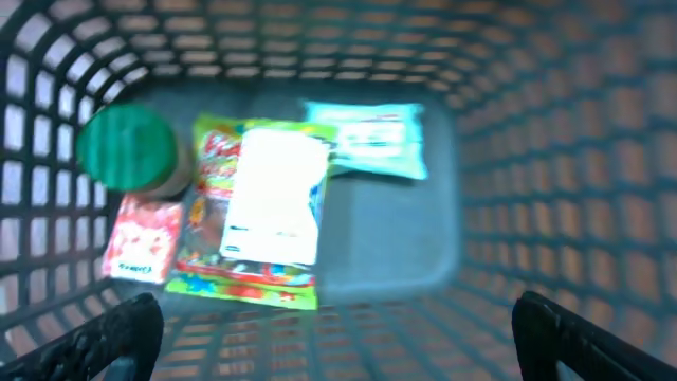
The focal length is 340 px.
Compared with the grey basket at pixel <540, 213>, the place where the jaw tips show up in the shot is lower.
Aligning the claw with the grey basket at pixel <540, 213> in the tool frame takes 16 centimeters to the right and 7 centimeters down.
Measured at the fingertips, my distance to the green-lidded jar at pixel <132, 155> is 23 centimeters.
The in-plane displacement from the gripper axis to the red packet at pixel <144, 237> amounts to 17 centimeters to the left and 10 centimeters down.
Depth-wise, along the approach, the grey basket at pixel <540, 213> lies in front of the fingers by 17 centimeters.
